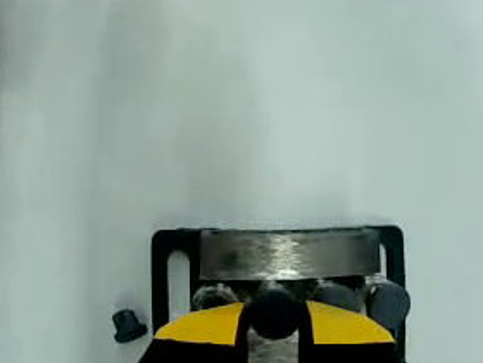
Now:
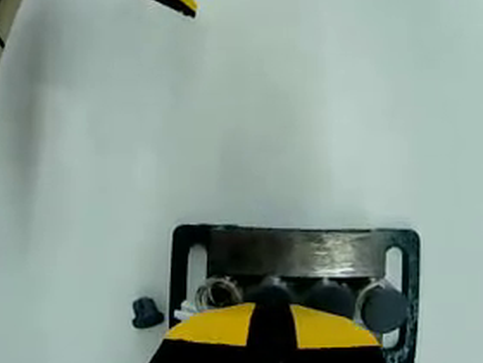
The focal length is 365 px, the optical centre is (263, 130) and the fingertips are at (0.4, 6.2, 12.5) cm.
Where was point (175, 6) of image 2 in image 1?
out of view
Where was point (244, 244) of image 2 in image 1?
[235, 248]
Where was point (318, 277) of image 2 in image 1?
[312, 278]
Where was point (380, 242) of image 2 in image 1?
[373, 240]
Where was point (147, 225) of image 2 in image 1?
[121, 231]
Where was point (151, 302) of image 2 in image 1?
[132, 314]
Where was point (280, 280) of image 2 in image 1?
[275, 283]
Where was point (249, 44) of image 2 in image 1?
[220, 36]
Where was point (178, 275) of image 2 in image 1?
[159, 284]
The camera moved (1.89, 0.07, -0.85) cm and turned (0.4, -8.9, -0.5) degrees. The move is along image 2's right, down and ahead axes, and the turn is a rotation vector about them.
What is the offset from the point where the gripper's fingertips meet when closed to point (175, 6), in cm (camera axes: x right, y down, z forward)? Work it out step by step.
In image 1: out of view, so can't triangulate
Estimated depth ≈ 18.7 cm
Right of the camera ≈ -4.8 cm
Down from the camera ≈ -6.8 cm
From the fingertips = (right, down, depth) - fingertips = (-4.8, -6.8, 18.7) - (0.4, 6.2, 12.5) = (-5.2, -13.0, 6.2) cm
Is that point where the fingertips would close? no
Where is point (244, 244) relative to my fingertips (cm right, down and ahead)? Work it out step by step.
In image 1: (235, 248)
Lens distortion: small
Without the rotation = (235, 248) rotated by (-0.4, 8.9, 0.5) degrees = (291, 251)
Disparity in x = 291 - 244 = 47 px
Pixels from centre = 291 - 263 = 28 px
Depth = (focal length × move right - pixels from centre × move ahead) / disparity = (365 × 1.89 - 28 × (-0.85)) / 47 = (689.85 - (-23.8)) / 47 = 713.65 / 47 = 15.2 cm
Right of the camera ≈ -0.8 cm
Down from the camera ≈ 4.9 cm
From the fingertips = (right, down, depth) - fingertips = (-0.8, 4.9, 15.2) - (0.4, 6.2, 12.5) = (-1.2, -1.3, 2.7) cm
Is that point where the fingertips would close? no
